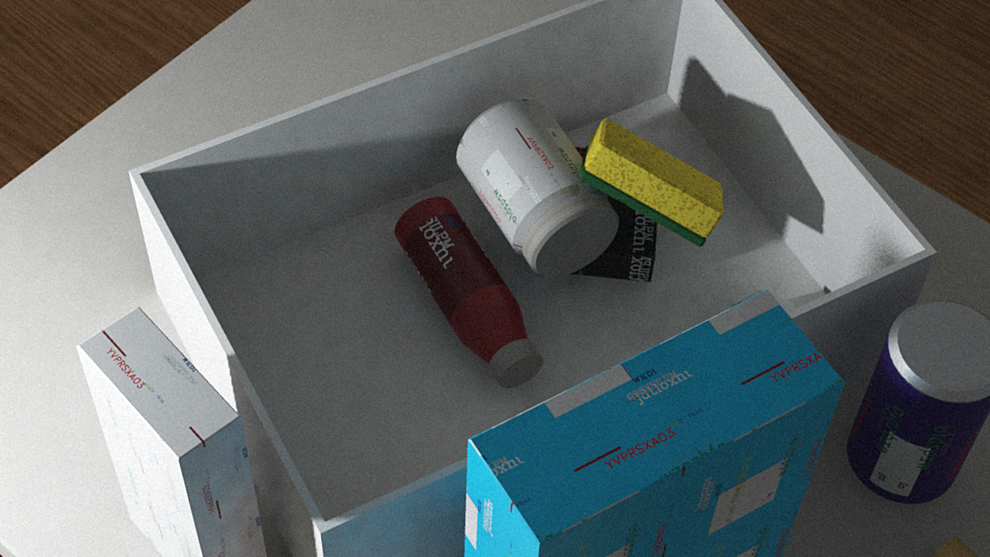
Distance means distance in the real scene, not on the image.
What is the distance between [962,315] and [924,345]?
0.031m

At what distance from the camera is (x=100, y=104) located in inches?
92.12

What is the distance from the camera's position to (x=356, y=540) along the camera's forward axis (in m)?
0.854

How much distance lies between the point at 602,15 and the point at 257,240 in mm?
261

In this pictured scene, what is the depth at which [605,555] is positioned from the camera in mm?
760

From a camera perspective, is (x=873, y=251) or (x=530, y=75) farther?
(x=530, y=75)

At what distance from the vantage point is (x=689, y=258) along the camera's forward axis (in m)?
1.080

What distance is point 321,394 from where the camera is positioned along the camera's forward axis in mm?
1013

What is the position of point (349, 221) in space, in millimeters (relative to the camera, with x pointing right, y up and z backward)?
(-94, 37, -1090)

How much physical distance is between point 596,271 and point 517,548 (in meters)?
0.351

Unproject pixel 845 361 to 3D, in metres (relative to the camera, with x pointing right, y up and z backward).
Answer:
(0.208, -0.049, -0.996)

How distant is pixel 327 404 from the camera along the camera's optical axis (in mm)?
1008

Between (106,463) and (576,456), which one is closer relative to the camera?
(576,456)

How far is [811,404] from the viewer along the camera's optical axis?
76.0 centimetres

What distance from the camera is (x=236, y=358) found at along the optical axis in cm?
88.7

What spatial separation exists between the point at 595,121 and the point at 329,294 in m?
0.228

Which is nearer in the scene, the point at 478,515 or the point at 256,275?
the point at 478,515
